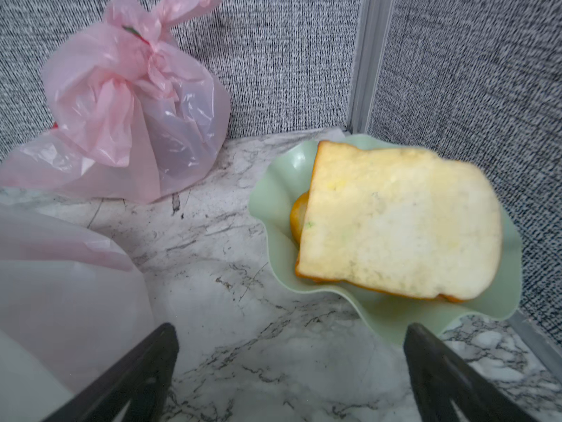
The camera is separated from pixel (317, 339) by 0.196 m.
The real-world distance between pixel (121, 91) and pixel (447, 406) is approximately 0.303 m.
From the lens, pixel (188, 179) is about 0.322 m away.
